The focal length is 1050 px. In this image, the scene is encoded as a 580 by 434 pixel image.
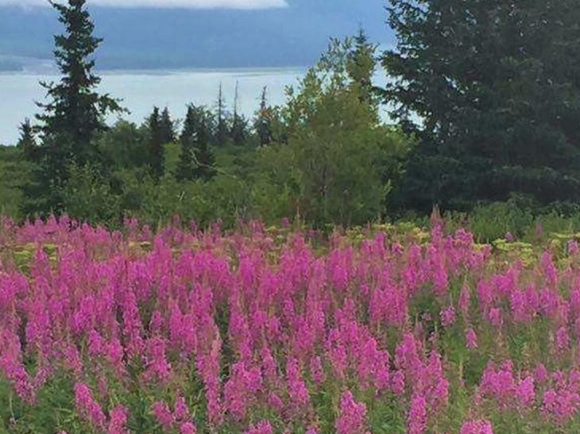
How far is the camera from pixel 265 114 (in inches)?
728

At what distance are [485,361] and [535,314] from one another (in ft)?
3.07

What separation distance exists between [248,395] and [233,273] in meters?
2.74

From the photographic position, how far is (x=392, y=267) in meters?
8.18

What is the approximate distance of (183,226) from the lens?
1446 centimetres

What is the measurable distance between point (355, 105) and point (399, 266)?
9.09 meters

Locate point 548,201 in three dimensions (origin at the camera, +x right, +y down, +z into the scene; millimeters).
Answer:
(6932, -404, 28736)

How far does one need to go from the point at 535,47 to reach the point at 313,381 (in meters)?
25.1

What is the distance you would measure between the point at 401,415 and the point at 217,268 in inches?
111

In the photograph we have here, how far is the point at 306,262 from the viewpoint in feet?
26.2

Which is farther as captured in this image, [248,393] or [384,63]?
[384,63]

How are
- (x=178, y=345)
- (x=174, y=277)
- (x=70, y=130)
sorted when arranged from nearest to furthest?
(x=178, y=345)
(x=174, y=277)
(x=70, y=130)

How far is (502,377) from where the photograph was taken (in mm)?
5126

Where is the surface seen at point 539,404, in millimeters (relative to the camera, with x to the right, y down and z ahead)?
(1251, 942, 5357)

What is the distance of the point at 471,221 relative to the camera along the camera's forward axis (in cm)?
1554

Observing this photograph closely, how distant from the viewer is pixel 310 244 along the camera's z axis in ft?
35.0

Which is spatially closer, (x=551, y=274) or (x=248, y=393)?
(x=248, y=393)

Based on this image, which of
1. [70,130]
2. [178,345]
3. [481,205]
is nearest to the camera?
[178,345]

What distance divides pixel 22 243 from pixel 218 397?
531 cm

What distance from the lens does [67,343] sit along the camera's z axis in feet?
18.7

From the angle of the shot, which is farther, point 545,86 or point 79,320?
point 545,86

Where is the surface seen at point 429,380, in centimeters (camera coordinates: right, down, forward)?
(67, 79, 514)

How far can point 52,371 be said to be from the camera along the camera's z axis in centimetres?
552
